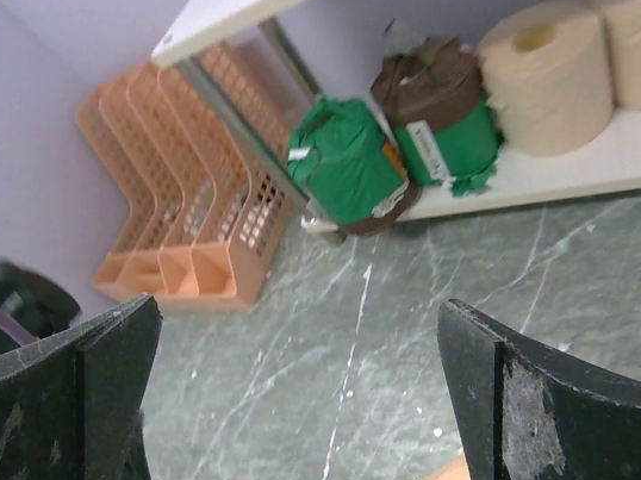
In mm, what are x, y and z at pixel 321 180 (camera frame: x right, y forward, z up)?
(0, 505, 64)

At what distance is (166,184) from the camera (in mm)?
872

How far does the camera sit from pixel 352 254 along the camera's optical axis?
657mm

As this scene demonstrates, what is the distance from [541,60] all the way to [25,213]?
78.1 cm

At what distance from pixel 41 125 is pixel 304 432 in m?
0.688

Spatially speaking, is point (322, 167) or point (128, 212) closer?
point (322, 167)

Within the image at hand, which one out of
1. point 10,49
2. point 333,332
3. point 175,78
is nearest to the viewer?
point 333,332

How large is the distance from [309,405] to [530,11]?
490 mm

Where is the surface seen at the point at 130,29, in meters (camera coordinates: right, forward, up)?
(-0.314, 0.773, 0.348)

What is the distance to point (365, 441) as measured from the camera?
19.09 inches

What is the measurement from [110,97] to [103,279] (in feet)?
1.045

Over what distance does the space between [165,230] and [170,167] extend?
0.128m

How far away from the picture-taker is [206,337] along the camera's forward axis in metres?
0.714

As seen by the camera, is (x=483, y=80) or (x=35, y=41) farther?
(x=35, y=41)

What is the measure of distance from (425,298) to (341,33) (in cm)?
41.5

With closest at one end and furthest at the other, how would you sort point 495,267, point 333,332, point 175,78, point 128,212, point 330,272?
point 495,267, point 333,332, point 330,272, point 175,78, point 128,212

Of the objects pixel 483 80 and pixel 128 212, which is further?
pixel 128 212

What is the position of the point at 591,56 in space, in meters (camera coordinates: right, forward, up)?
(0.246, 0.427, 0.166)

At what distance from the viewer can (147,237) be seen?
2.737 ft

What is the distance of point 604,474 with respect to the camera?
2.66 inches

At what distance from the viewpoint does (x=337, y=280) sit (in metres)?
0.641

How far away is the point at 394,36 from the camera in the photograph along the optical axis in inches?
19.37

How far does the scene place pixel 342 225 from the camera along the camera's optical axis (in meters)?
0.562
